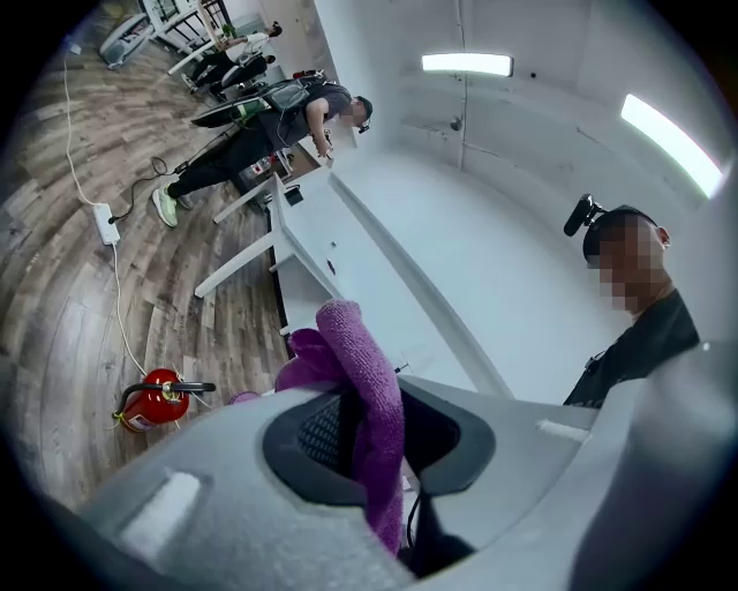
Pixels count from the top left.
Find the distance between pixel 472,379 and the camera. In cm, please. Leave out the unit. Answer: 110
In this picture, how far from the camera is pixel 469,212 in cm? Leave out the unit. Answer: 166
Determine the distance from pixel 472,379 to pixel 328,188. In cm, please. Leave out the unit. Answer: 324
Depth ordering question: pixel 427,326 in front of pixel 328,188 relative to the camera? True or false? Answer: true
